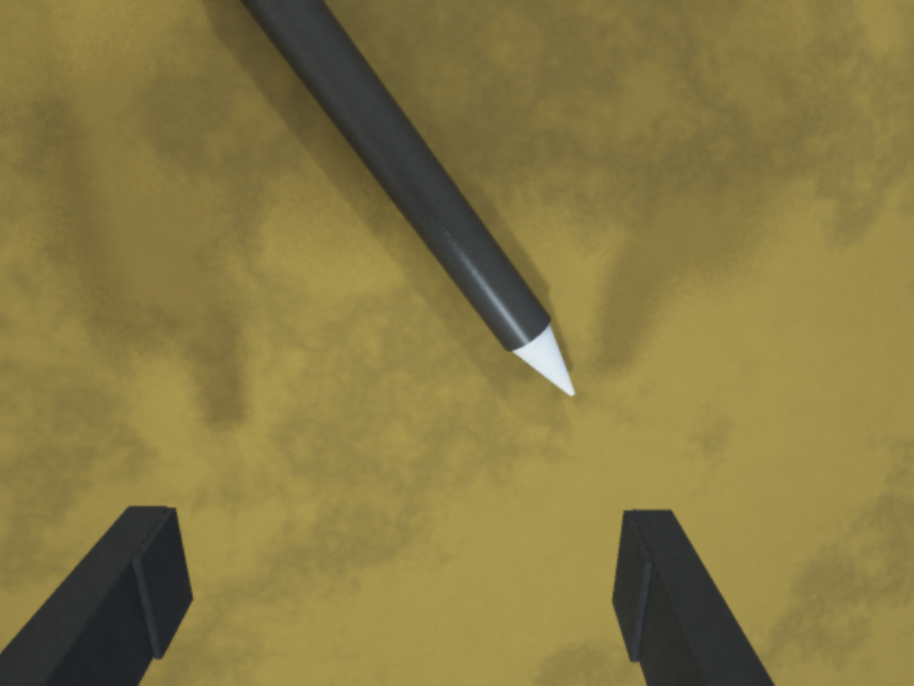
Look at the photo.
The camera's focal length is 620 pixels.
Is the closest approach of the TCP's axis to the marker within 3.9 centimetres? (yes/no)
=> no
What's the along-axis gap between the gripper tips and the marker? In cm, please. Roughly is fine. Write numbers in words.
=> four centimetres
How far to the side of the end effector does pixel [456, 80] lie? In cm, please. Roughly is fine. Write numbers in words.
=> right: one centimetre
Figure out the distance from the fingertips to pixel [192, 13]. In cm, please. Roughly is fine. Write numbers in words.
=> twelve centimetres
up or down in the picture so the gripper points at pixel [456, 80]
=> up
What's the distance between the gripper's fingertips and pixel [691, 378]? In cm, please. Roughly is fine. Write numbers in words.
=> ten centimetres
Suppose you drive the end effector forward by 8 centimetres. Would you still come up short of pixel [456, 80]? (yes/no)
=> no
